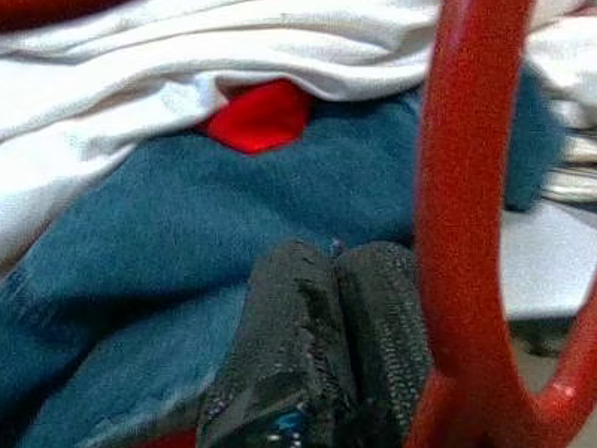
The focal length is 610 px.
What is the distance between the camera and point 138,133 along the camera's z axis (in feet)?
0.723

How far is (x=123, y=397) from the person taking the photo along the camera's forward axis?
173 millimetres

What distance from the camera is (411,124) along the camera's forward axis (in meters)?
0.284

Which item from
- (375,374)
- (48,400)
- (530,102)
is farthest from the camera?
(530,102)

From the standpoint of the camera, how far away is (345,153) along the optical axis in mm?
264

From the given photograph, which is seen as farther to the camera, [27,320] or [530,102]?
[530,102]

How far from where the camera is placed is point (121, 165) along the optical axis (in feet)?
0.717

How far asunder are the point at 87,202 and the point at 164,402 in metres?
0.072

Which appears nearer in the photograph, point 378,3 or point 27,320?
point 27,320

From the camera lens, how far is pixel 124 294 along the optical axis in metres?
0.201

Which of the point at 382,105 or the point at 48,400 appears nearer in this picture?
the point at 48,400

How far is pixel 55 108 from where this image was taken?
20.9 cm

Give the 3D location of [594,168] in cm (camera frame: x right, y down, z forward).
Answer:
(13.2, -2.5, 27.1)

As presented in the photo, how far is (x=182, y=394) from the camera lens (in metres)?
0.182

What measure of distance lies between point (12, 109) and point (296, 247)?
0.527ft

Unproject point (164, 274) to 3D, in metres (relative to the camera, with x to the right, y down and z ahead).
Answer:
(-0.047, 0.018, 0.209)

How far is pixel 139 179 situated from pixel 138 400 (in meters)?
0.077

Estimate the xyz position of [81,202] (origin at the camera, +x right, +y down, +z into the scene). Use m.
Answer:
(-0.074, -0.007, 0.202)

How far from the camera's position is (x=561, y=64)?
26.9cm

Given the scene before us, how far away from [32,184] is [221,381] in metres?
0.163

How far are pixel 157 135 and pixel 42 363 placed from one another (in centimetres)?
9.2

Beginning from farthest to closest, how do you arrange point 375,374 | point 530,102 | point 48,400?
1. point 530,102
2. point 48,400
3. point 375,374

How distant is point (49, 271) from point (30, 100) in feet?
0.200
